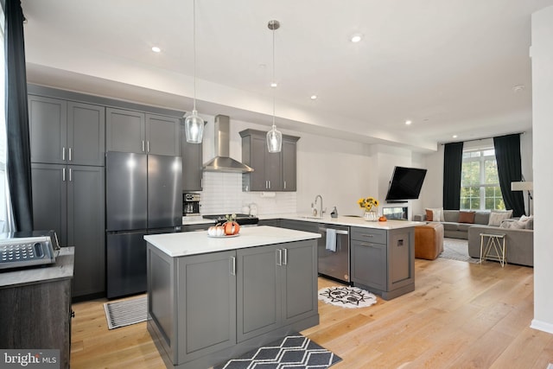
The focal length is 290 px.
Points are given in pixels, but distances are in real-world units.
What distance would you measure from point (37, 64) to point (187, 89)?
157 cm

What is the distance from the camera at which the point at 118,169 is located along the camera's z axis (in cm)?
359

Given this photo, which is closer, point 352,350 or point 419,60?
point 352,350

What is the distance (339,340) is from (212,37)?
10.5 ft

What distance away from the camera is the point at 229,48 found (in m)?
3.23

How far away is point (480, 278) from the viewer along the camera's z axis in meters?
4.36

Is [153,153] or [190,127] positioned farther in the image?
[153,153]

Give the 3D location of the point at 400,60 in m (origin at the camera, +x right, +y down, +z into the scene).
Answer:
(1.51, -1.51, 3.52)

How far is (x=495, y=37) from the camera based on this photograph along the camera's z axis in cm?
299

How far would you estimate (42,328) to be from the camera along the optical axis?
157 cm

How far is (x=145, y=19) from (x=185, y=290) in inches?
96.6

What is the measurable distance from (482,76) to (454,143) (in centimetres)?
568

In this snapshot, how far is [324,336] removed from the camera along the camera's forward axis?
2635 millimetres

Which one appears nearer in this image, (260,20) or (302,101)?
(260,20)

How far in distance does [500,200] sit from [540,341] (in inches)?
275

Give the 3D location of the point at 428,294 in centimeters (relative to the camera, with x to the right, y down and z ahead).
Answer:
(196, 142, 373)

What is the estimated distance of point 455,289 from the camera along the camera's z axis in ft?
12.7

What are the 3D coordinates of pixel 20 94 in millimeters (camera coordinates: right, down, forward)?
(-2024, -710, 2277)

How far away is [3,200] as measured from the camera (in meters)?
2.36

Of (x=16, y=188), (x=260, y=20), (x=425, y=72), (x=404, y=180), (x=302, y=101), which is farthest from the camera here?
(x=404, y=180)

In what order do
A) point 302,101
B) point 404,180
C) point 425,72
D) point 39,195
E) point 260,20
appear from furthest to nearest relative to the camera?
point 404,180, point 302,101, point 425,72, point 39,195, point 260,20

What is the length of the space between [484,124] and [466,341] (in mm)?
5983

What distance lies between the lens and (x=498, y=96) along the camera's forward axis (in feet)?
15.8
